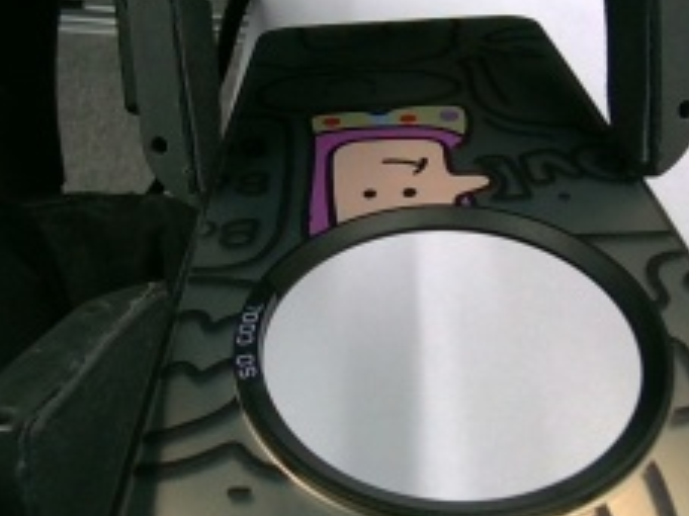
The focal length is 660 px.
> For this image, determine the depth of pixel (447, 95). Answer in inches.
about 5.4 inches
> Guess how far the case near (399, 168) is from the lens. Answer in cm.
about 11.1 centimetres
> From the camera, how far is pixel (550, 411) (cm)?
about 7.3 centimetres
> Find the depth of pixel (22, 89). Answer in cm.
about 46.9 centimetres
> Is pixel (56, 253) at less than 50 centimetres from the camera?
yes
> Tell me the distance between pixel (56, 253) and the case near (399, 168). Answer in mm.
about 302 millimetres
